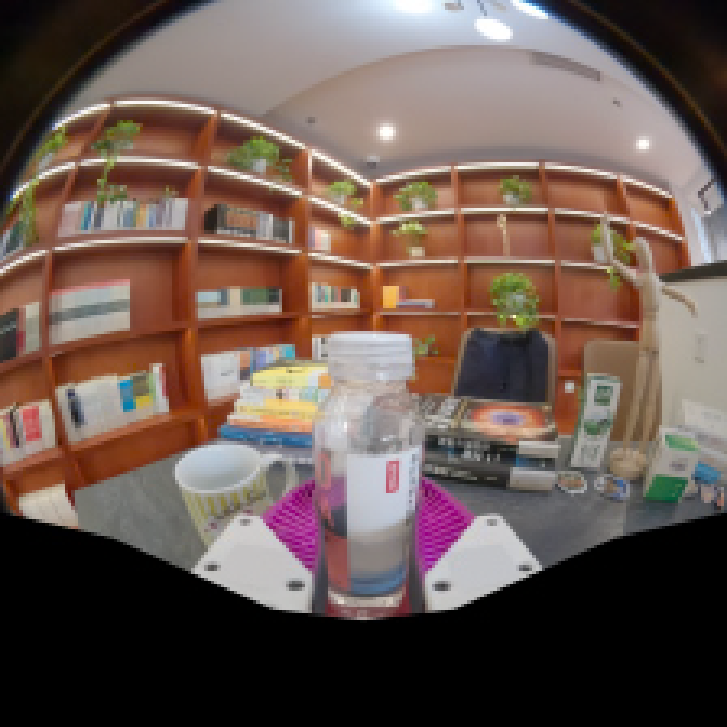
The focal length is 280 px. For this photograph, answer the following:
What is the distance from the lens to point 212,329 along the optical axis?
1.44 metres

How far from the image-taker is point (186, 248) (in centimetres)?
110.8

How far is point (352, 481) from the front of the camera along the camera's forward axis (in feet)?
0.34

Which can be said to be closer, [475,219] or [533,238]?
[533,238]

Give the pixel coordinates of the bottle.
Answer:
(368, 430)

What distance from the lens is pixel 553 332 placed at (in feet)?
5.99

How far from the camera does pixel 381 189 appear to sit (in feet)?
7.73

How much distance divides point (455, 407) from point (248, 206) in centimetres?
178.7

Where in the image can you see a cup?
(225, 488)

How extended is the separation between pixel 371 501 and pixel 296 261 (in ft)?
6.18

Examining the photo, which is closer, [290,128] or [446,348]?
[290,128]

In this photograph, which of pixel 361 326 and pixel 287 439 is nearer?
pixel 287 439

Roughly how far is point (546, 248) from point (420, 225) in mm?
1067

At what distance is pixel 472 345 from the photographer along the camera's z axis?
0.94 meters

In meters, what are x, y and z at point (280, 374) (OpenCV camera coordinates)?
(-0.140, 0.021, 0.455)

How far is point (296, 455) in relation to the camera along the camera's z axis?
1.167 ft

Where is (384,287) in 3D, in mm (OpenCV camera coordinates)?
(173, -671, 2489)

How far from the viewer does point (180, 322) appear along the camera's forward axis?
1.16 m

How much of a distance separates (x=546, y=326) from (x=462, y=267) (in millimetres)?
810
